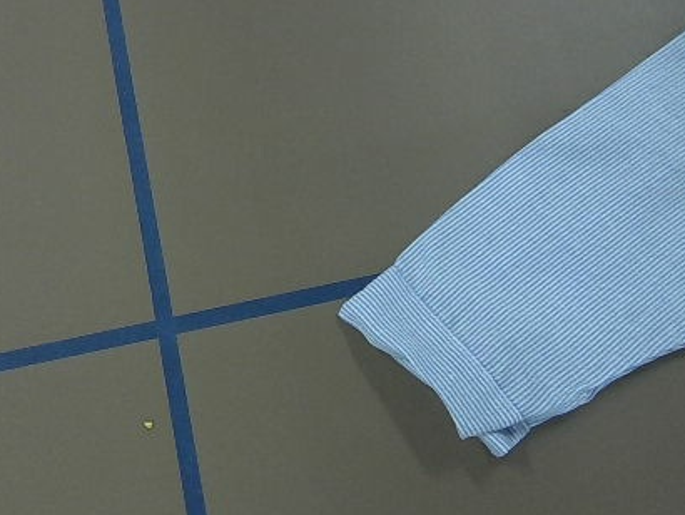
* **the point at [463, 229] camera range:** 17.8 in
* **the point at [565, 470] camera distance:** 16.8 in
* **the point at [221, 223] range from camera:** 17.6 in
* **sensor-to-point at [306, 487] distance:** 16.4 in
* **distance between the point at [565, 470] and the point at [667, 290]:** 4.7 in
